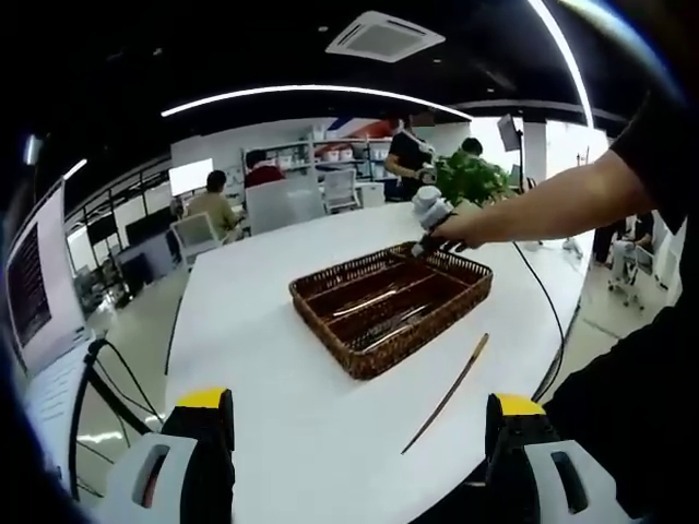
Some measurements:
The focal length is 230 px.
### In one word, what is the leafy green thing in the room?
Plant

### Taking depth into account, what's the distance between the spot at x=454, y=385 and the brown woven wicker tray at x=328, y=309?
Approximately 25.4 centimetres.

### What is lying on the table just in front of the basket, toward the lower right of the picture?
It is a long, thin brown stick.

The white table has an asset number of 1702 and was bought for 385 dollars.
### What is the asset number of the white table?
The white table's asset number is 1702.

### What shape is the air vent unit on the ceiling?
The ceiling vent unit is square.

